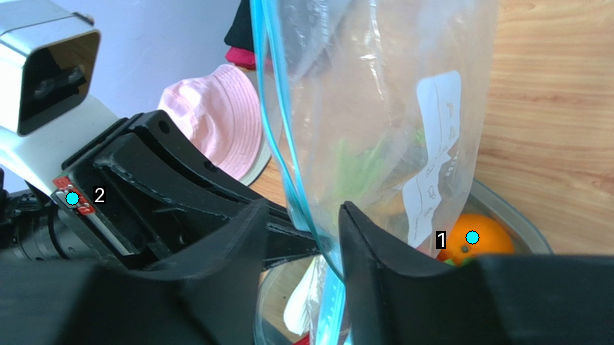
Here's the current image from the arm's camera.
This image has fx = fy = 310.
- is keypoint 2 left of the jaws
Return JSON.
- {"estimate": true}
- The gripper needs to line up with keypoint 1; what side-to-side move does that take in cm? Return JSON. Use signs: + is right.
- {"right_cm": 17.2}
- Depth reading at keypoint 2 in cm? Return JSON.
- {"estimate_cm": 12.9}
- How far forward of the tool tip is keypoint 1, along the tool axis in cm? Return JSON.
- {"estimate_cm": 6.5}
